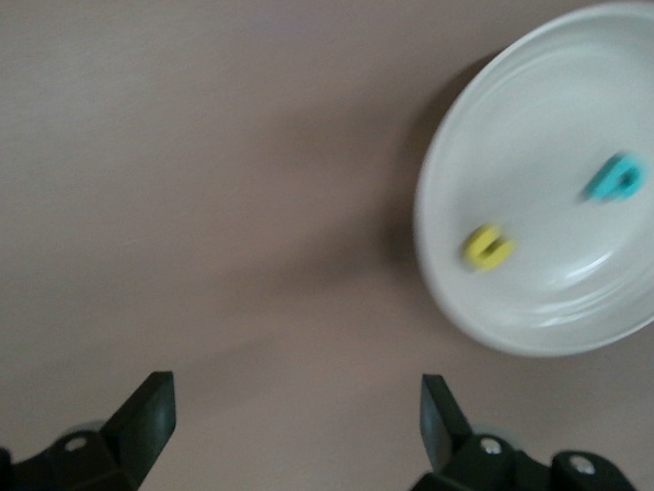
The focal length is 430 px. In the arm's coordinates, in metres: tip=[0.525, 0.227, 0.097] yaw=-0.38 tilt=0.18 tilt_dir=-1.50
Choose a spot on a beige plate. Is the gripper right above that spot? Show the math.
Beige plate: pixel (546, 86)
Going straight down, the gripper lands at: (297, 281)
Offset right in the picture ~ 0.141 m
Offset up in the picture ~ 0.113 m
Picture right, in the arm's axes = (cos(yaw), sin(yaw)) = (cos(-0.38), sin(-0.38)) = (0.929, -0.371)
Picture up, in the arm's axes = (-sin(yaw), cos(yaw)) = (0.371, 0.929)
Move = offset right * picture right + offset up * picture up = 0.141 * (0.929, -0.371) + 0.113 * (0.371, 0.929) = (0.173, 0.053) m
New position = tip + move = (0.525, 0.227) + (0.173, 0.053) = (0.698, 0.280) m
Distance to move = sqrt(0.173**2 + 0.053**2) = 0.181 m
Lined up (within 0.02 m)? 0.181 >= 0.02, so no
